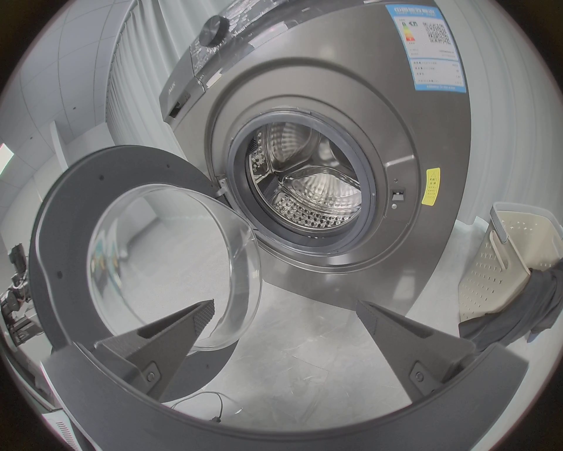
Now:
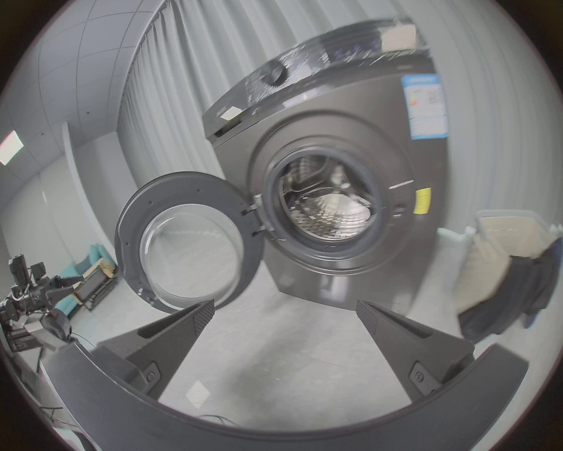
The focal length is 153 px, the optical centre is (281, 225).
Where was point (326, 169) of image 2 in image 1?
[310, 144]
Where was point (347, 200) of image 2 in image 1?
[337, 181]
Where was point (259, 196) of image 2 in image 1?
[224, 179]
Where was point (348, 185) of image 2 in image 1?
[338, 163]
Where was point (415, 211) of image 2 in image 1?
[422, 201]
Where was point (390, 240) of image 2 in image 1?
[384, 237]
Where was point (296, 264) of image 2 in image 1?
[275, 257]
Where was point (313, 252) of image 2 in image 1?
[291, 246]
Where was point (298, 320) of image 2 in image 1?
[283, 314]
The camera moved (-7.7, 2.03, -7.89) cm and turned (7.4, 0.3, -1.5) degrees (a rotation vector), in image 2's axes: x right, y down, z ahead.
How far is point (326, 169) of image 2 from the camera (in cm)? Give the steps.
In image 1: (310, 144)
Lens distortion: too large to triangulate
Depth: about 59.0 cm
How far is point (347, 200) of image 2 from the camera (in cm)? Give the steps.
In image 1: (337, 181)
Lens distortion: small
Corrected for the turn = (337, 181) rotated by (-7.4, -0.3, 1.5) degrees = (335, 203)
Parallax in x = 335 - 347 = -12 px
Pixels from centre = 335 - 281 = 54 px
Depth = (focal length * move right - pixels from centre * move ahead) / parallax = (153 * (-7.7) - 54 * (-7.89)) / (-12) = (-1178.1 - (-426.06)) / (-12) = -752.04 / (-12) = 62.7 cm
